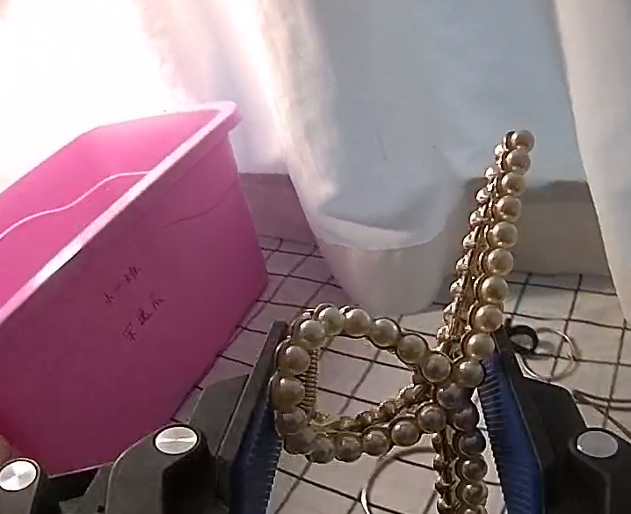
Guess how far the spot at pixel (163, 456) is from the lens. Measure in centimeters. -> 7.7 centimeters
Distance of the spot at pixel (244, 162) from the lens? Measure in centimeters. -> 58.2 centimeters
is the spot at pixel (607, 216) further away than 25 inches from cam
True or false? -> false
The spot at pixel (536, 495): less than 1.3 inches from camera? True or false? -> false
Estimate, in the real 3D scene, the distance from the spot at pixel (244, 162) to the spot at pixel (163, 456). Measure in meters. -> 0.524 meters
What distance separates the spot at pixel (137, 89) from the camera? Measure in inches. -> 20.7 inches
